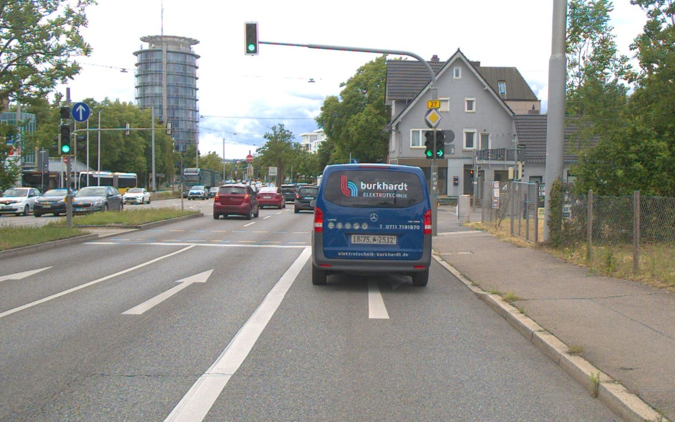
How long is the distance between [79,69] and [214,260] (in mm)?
7302

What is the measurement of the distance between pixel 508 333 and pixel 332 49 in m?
16.1

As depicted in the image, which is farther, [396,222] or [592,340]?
[396,222]

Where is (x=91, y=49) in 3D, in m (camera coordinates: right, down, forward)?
(-5.72, -3.57, 16.70)

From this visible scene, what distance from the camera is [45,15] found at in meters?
18.2

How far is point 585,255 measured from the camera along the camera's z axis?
44.7 ft

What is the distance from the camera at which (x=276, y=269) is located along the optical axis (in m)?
13.6

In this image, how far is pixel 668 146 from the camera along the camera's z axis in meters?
14.8

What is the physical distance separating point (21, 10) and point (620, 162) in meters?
13.5

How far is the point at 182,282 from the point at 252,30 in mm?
12326

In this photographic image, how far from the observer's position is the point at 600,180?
15.4m

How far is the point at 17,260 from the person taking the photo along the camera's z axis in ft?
49.4

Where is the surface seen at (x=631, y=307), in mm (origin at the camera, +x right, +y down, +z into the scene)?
(3525, 1106, 8360)

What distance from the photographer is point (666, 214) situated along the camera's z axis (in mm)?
15366

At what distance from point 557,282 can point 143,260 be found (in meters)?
8.53

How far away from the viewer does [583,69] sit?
16.1 m

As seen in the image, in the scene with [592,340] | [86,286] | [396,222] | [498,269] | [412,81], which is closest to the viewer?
[592,340]

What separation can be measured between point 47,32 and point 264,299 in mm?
9671

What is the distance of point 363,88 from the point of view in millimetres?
75266

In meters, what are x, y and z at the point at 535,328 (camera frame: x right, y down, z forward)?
(2.11, 1.19, 7.48)

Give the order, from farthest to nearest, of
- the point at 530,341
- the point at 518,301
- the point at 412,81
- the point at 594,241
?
the point at 412,81
the point at 594,241
the point at 518,301
the point at 530,341

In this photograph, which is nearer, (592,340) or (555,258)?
(592,340)

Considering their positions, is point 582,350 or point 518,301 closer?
point 582,350
